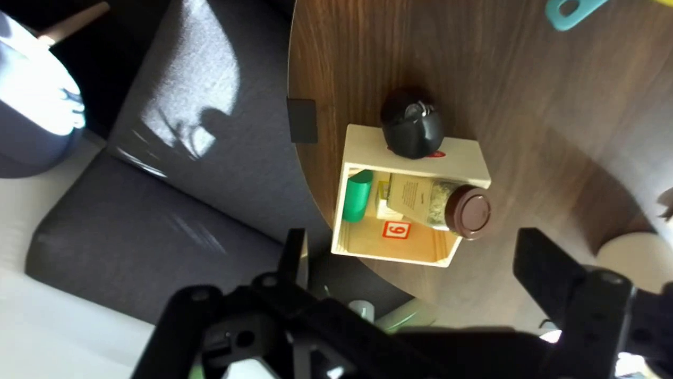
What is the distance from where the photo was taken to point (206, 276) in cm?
135.6

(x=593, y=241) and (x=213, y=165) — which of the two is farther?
(x=213, y=165)

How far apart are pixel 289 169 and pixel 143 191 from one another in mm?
498

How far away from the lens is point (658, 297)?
0.366 ft

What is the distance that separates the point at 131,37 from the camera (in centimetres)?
147.0

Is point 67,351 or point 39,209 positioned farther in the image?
point 39,209

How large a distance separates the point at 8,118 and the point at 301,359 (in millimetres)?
1553

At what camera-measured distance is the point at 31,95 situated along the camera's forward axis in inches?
46.42

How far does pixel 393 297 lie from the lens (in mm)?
1371

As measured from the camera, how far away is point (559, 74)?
0.34 metres

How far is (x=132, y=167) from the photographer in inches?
53.44

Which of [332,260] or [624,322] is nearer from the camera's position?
[624,322]

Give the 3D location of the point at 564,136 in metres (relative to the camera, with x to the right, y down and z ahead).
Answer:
(0.223, -0.052, 0.380)

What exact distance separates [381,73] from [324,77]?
52mm

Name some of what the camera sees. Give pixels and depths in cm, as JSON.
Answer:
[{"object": "green cylinder", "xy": [358, 195], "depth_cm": 40.9}]

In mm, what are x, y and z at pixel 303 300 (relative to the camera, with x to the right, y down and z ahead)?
(-9, 29, 102)

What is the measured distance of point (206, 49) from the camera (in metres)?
1.05

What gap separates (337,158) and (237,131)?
0.87 metres
